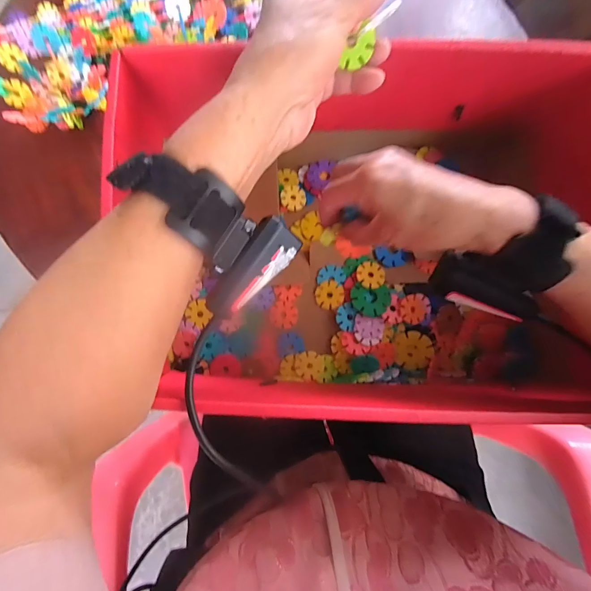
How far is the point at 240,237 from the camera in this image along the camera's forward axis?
200 mm

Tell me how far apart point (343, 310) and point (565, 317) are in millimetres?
187

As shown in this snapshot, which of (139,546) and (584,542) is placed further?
(139,546)

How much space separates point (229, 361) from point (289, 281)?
0.11 metres

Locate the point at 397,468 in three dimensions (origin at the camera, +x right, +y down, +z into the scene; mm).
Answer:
(111, 192, 402)

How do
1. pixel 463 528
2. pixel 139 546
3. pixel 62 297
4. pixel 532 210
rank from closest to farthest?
pixel 62 297 < pixel 532 210 < pixel 463 528 < pixel 139 546

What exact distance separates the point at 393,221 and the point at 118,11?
52.7cm

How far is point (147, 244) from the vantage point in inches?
6.24

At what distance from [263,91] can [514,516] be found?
95.1 centimetres

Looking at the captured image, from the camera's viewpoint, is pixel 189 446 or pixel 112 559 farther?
pixel 189 446

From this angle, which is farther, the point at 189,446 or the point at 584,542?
the point at 189,446

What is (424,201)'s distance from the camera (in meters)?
0.23

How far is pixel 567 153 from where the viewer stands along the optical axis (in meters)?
0.34

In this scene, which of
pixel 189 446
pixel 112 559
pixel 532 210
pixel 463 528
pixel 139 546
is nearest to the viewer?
pixel 532 210

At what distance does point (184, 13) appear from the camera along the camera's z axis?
0.41 m

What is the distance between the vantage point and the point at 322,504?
0.26 m

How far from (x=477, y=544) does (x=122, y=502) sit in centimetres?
29.6

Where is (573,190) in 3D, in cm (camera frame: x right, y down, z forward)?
(25.8, -10.1, 34.1)

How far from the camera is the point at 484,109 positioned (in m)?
0.32

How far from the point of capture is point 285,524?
0.788ft

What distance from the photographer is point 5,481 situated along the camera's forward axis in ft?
0.43

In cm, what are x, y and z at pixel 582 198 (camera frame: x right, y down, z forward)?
(26.1, -9.1, 33.6)

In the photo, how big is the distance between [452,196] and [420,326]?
19.9 cm
